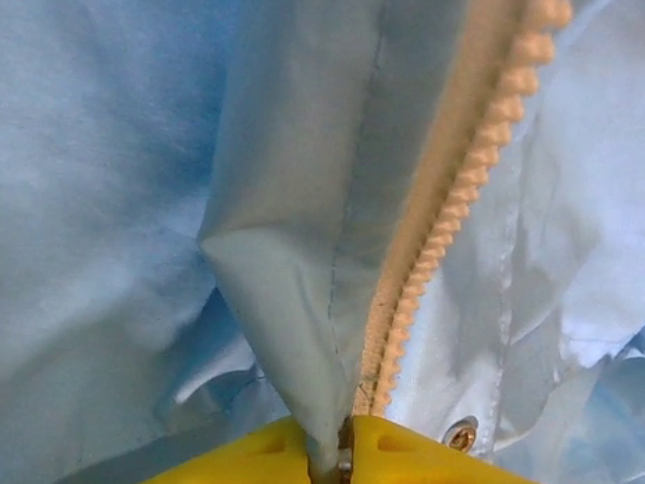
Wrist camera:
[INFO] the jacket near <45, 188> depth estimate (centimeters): 7.2
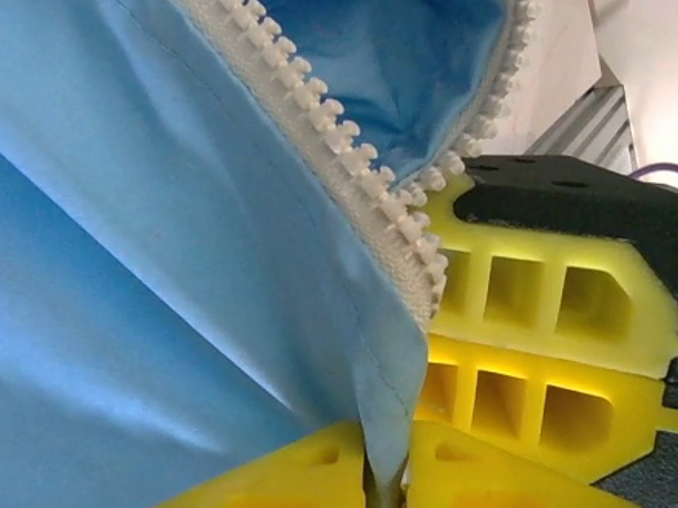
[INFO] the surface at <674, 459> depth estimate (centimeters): 8.8
